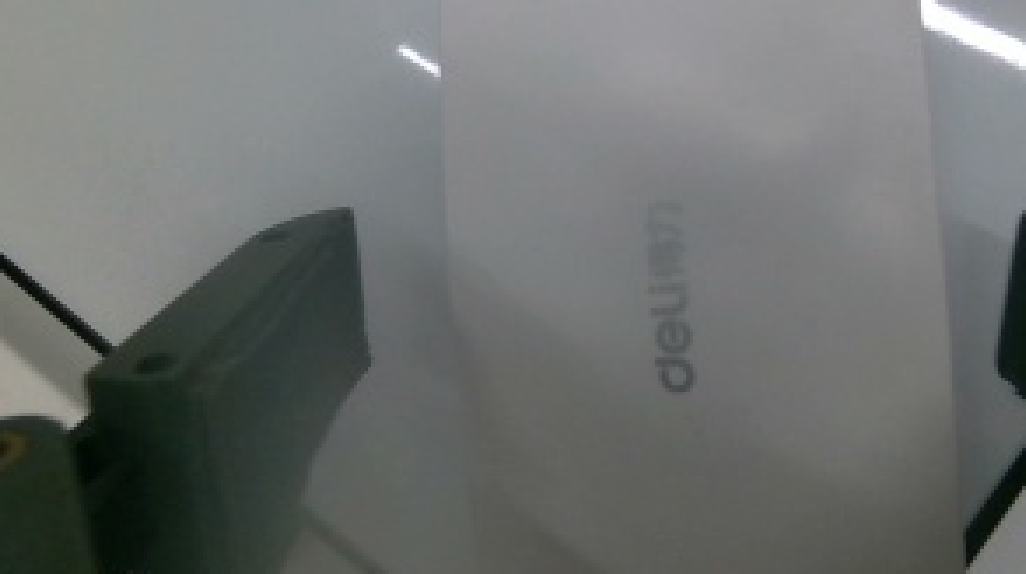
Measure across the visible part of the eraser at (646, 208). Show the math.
Physical span: about 7.2 cm
Edges: (445, 221), (934, 190)
Apparent span = sqrt((934 - 445)^2 + (221 - 190)^2) = 490 px
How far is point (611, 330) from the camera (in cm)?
9.9
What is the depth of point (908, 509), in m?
0.104
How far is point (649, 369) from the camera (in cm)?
9.8
